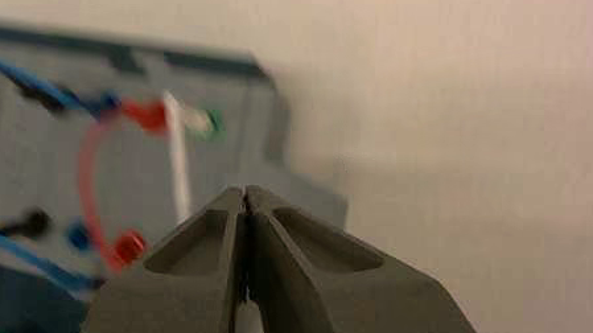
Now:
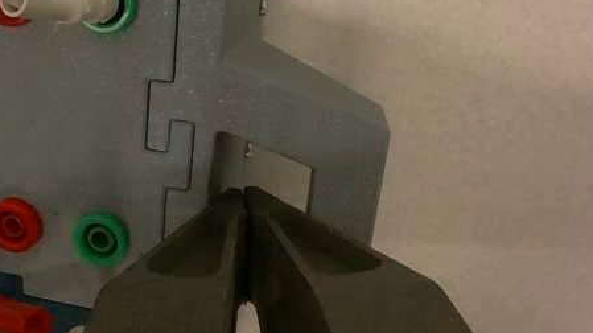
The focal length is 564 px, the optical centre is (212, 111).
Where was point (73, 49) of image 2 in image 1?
[183, 147]
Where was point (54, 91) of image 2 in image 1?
[168, 169]
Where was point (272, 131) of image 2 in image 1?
[285, 197]
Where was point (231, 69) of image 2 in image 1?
[266, 162]
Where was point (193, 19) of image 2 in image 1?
[248, 135]
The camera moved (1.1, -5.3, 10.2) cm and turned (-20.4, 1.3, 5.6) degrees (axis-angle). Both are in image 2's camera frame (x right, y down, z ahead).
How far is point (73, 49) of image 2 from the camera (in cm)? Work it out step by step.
In image 1: (183, 147)
Lens distortion: small
With the camera's turn undone = (183, 147) rotated by (20.4, -1.3, -5.6) degrees = (162, -55)
Disparity in y = -55 - 49 = -104 px
Pixels from centre = -55 - 111 = -166 px
Depth = (focal length * move down - pixels from centre * move ahead) / disparity = (564 * (-5.3) - (-166) * 10.2) / (-104) = (-2989.2 - (-1693.2)) / (-104) = -1296 / (-104) = 12.5 cm
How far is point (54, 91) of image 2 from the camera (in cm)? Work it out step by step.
In image 1: (168, 169)
Lens distortion: small
With the camera's turn undone = (168, 169) rotated by (20.4, -1.3, -5.6) degrees = (150, -30)
Disparity in y = -30 - 91 = -121 px
Pixels from centre = -30 - 111 = -141 px
Depth = (focal length * move down - pixels from centre * move ahead) / disparity = (564 * (-5.3) - (-141) * 10.2) / (-121) = (-2989.2 - (-1438.2)) / (-121) = -1551 / (-121) = 12.8 cm
